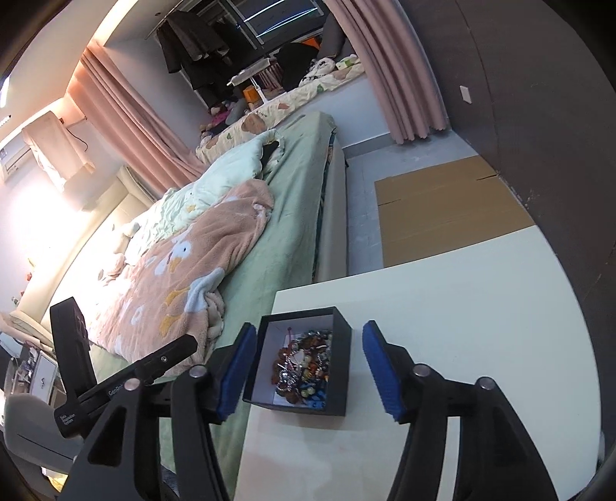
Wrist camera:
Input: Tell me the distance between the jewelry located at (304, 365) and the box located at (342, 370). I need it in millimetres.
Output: Roughly 43 millimetres in a straight line.
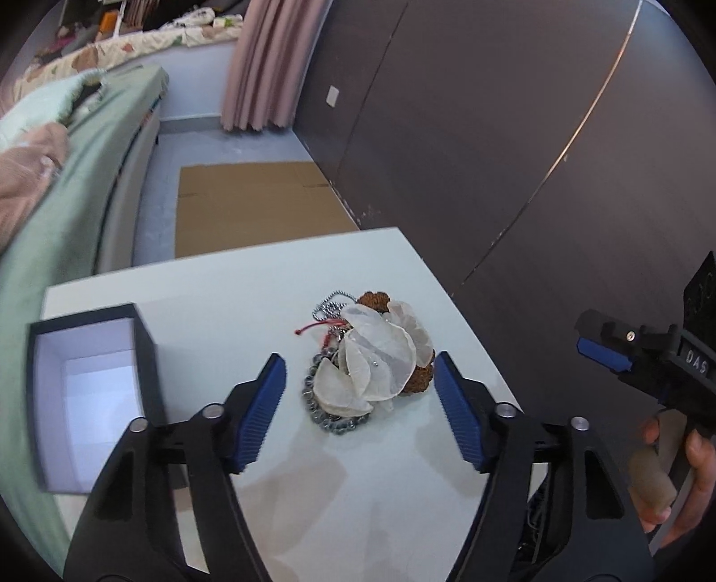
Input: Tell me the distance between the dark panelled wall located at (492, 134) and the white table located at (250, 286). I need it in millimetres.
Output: Roughly 636 millimetres in a straight line.
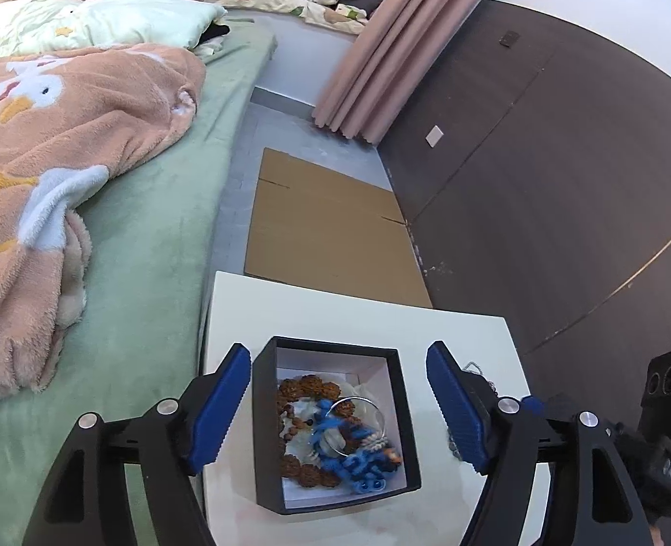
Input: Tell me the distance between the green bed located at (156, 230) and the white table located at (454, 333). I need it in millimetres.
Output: Roughly 378 millimetres in a straight line.
